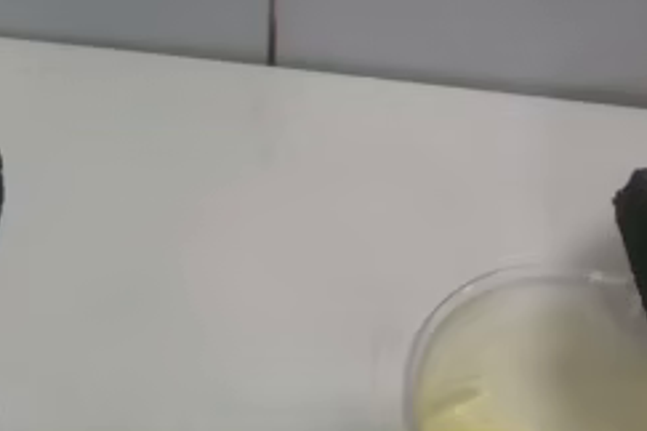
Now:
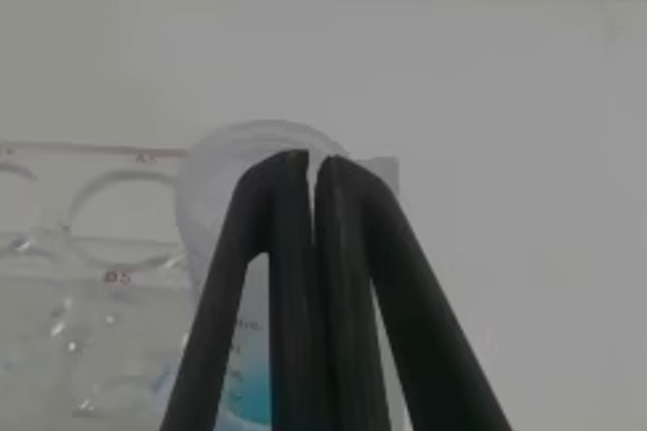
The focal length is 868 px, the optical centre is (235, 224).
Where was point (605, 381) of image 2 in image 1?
out of view
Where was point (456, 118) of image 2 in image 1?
[82, 182]
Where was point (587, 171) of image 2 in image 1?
[173, 241]
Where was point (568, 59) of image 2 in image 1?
[206, 130]
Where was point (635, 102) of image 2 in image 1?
[245, 177]
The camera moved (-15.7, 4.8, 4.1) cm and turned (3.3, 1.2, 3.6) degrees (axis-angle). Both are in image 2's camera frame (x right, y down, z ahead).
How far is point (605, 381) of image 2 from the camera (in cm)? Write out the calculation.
Same point in image 1: out of view, so can't triangulate
Depth ≈ 25.4 cm
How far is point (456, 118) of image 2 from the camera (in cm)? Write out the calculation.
Same point in image 1: (82, 182)
Lens distortion: small
Without the rotation = (82, 182) rotated by (-3.3, -1.2, -3.6) degrees = (63, 242)
Parallax in x = 63 - 456 = -393 px
Pixels from centre = 63 - 235 = -172 px
Depth = (focal length · move right - pixels from centre · move ahead) / parallax = (868 · (-15.7) - (-172) · 4.1) / (-393) = (-13627.6 - (-705.2)) / (-393) = -12922.4 / (-393) = 32.9 cm
